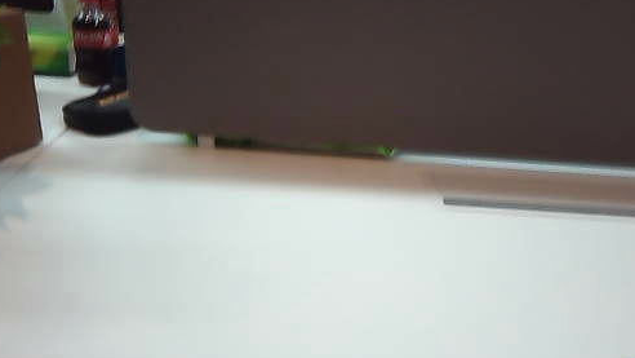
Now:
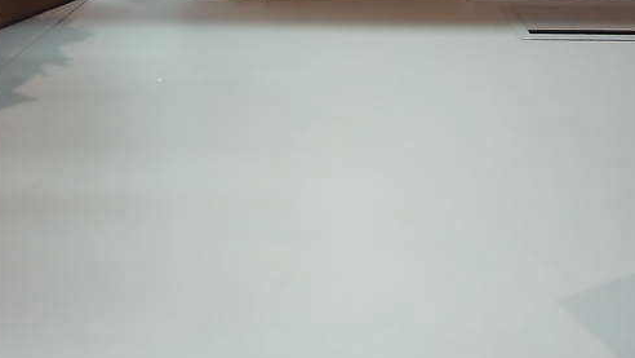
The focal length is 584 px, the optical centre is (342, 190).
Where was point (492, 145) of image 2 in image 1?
[406, 316]
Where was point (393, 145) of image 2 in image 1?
[322, 314]
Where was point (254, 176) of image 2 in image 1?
[199, 344]
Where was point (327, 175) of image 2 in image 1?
[263, 344]
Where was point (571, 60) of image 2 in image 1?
[476, 231]
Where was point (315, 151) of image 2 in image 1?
[254, 319]
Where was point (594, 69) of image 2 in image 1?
[494, 241]
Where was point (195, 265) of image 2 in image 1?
out of view
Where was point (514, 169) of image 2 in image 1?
[423, 342]
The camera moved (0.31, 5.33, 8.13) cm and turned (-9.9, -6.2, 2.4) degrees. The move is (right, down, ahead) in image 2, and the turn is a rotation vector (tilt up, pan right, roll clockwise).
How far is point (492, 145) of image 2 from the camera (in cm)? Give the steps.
In image 1: (406, 316)
Lens distortion: small
Without the rotation = (406, 316) rotated by (9.9, 6.2, -2.4) degrees = (472, 210)
Disparity in y = 210 - 145 = 65 px
Pixels from centre = 210 - 190 = 20 px
Depth = (focal length * move down - pixels from centre * move ahead) / disparity = (584 * 5.33 - 20 * 8.13) / 65 = (3112.72 - 162.6) / 65 = 2950.12 / 65 = 45.4 cm
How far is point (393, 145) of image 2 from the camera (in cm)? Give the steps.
In image 1: (322, 314)
Lens distortion: small
Without the rotation = (322, 314) rotated by (9.9, 6.2, -2.4) degrees = (388, 211)
Disparity in y = 211 - 145 = 66 px
Pixels from centre = 211 - 190 = 21 px
Depth = (focal length * move down - pixels from centre * move ahead) / disparity = (584 * 5.33 - 21 * 8.13) / 66 = (3112.72 - 170.73) / 66 = 2941.99 / 66 = 44.6 cm
